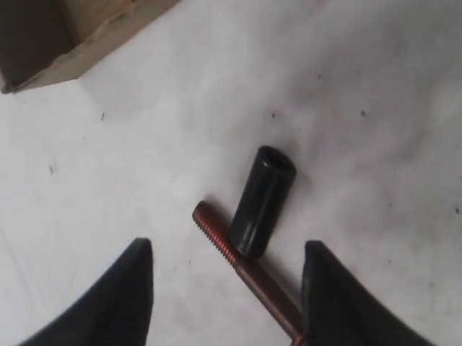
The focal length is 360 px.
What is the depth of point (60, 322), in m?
0.078
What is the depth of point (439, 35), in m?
0.117
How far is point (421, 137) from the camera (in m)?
0.131
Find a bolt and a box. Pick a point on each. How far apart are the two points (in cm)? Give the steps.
Bolt: pixel (268, 292), depth ≈ 16.5 cm
Box: pixel (52, 39), depth ≈ 18.2 cm
Offset in the image plane ≈ 16.2 cm
Depth offset = 18.2 - 16.5 = 1.7 cm
Distance = sqrt(offset in the image plane^2 + depth offset^2) = sqrt(16.2^2 + 1.7^2) = 16.3 cm
